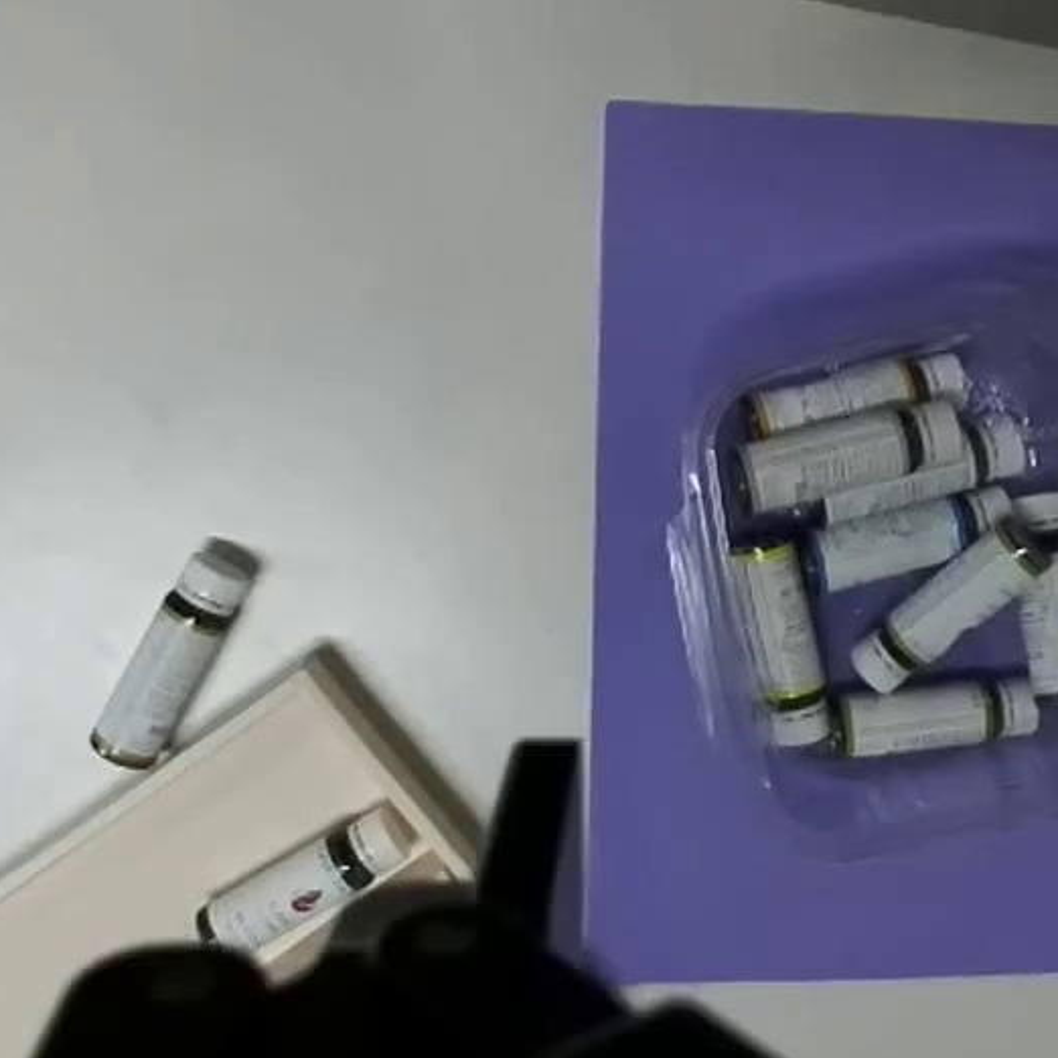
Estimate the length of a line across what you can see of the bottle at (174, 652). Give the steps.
True span ≈ 8.9 cm
Edge pixels: (117, 762), (232, 543)
Span in the image = √((232 − 117)² + (762 − 543)²) = 247 px
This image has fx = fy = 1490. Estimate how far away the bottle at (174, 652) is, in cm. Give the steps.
Depth = focal length × true span ÷ span in the image = 1490 × 8.9 ÷ 247 = 53.7 cm
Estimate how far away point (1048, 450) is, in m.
0.556
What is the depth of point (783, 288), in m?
0.533
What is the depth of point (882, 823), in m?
0.587
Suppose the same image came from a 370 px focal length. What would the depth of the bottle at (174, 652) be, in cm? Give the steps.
Depth = focal length × true span ÷ span in the image = 370 × 8.9 ÷ 247 = 13.3 cm
